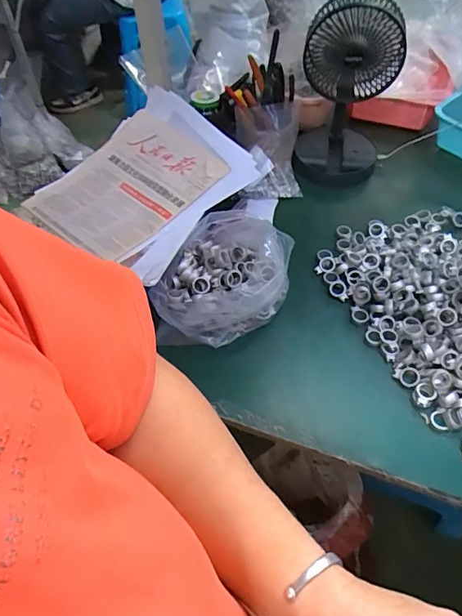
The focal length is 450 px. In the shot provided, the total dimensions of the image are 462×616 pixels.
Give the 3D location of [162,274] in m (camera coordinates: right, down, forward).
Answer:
(-0.101, -0.049, 0.670)

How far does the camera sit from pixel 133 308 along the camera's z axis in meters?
0.288

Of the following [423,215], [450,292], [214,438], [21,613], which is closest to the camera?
[21,613]

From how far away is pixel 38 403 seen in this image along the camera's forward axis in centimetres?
16.2

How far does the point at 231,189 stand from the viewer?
74.0 cm

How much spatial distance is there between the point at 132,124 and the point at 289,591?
823 millimetres

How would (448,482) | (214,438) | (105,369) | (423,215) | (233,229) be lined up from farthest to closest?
(423,215)
(233,229)
(448,482)
(214,438)
(105,369)

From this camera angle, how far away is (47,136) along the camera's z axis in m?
2.587

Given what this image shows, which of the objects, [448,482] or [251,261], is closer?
[448,482]

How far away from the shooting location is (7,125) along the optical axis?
252.9cm

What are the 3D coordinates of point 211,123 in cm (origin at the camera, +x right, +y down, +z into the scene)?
(-3.6, -34.1, 85.7)

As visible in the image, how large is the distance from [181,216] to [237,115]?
273 mm

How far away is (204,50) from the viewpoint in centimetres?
96.5

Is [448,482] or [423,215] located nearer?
[448,482]

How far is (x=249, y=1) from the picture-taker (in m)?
0.955

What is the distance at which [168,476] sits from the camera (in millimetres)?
270

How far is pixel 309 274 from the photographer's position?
0.759m

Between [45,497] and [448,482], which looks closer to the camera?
[45,497]

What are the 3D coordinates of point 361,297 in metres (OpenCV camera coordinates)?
(0.204, -0.015, 0.707)

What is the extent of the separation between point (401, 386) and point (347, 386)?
0.240 feet

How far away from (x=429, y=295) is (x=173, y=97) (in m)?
0.567

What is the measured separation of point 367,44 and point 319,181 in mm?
235

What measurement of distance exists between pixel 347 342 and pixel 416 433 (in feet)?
0.526
